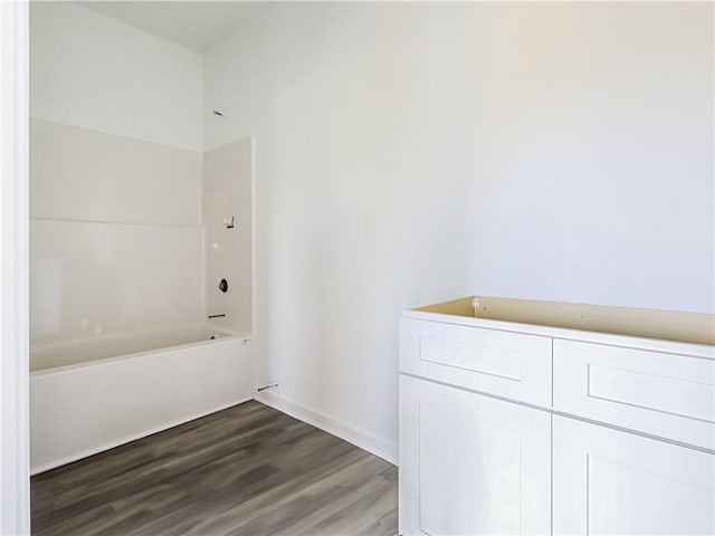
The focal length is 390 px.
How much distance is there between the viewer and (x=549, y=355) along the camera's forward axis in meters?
1.08

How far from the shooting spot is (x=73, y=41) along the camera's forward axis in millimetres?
2807

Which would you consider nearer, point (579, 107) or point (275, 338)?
point (579, 107)

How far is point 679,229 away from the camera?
4.28 feet

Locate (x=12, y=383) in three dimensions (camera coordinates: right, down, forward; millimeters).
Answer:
(-636, 213, 722)

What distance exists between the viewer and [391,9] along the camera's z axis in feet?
6.79

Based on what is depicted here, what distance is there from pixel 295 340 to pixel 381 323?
760 millimetres

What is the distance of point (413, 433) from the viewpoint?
1.38 meters

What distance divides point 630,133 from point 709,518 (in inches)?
46.3

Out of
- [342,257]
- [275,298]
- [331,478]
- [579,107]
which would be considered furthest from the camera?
[275,298]

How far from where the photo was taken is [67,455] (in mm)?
2090

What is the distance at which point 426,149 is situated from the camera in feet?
6.42

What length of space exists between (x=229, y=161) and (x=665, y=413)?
314 cm

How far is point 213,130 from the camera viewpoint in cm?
339

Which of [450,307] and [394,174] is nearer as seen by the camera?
[450,307]

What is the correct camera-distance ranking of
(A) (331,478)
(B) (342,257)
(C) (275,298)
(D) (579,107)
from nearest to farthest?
1. (D) (579,107)
2. (A) (331,478)
3. (B) (342,257)
4. (C) (275,298)

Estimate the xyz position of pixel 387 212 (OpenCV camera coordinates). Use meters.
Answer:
(0.16, -0.30, 2.12)

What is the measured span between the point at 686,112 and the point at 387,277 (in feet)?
4.52

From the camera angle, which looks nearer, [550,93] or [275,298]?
[550,93]

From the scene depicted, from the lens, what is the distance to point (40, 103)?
2.66 meters

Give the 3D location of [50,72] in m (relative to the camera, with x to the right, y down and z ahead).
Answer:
(-2.12, -1.36, 2.71)

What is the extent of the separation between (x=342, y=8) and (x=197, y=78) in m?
1.77

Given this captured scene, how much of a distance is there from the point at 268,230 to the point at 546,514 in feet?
7.65
